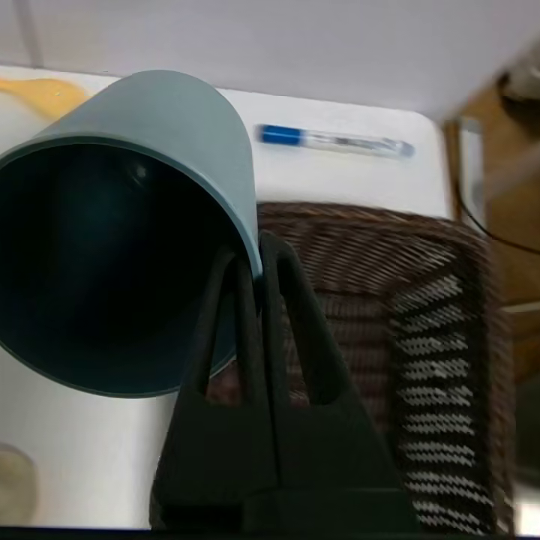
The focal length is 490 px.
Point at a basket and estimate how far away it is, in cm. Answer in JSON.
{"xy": [399, 247], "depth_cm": 39.8}
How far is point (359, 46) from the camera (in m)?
0.43
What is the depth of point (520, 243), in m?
1.13
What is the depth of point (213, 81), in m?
0.48
